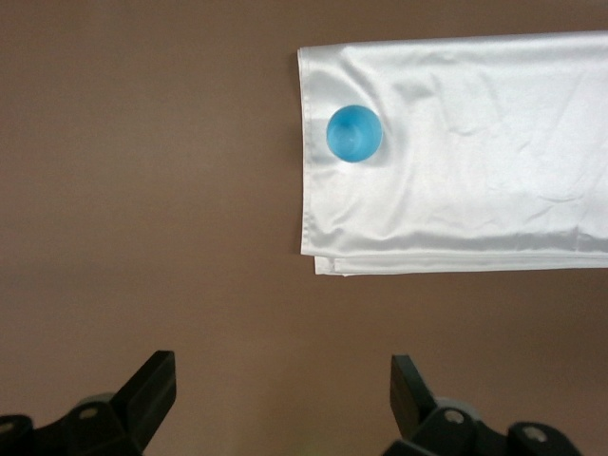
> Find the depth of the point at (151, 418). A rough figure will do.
Somewhere near 129 mm.
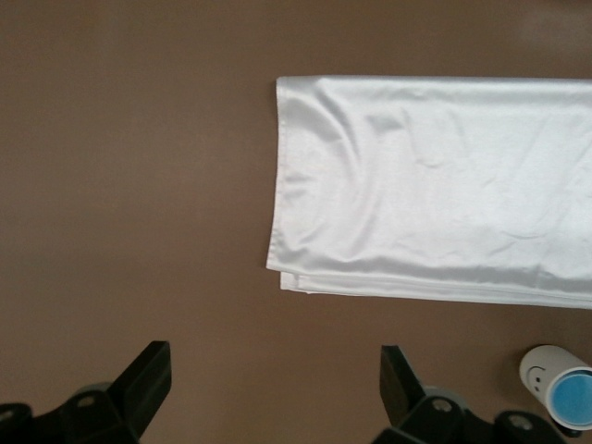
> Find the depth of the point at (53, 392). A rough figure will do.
Somewhere near 672 mm.
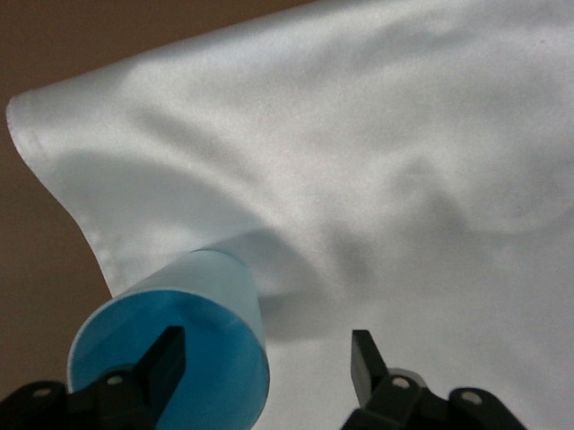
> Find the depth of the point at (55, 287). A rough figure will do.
Somewhere near 223 mm.
